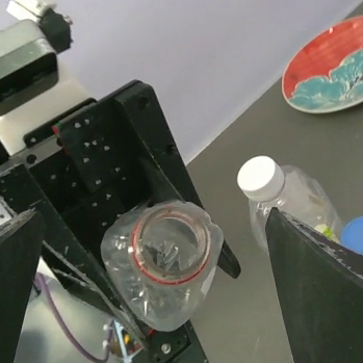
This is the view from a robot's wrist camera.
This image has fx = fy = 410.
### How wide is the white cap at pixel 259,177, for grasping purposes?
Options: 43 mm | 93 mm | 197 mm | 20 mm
43 mm

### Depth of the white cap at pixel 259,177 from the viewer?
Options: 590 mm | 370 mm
370 mm

